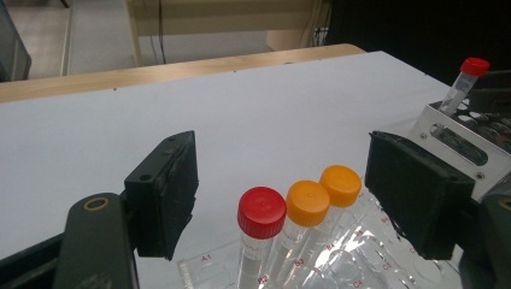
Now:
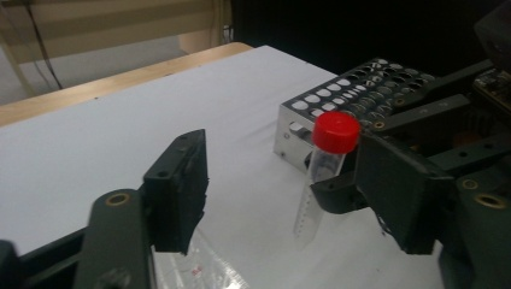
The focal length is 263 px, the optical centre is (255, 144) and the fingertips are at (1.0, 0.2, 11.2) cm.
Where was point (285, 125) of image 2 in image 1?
[424, 126]
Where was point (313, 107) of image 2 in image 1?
[459, 113]
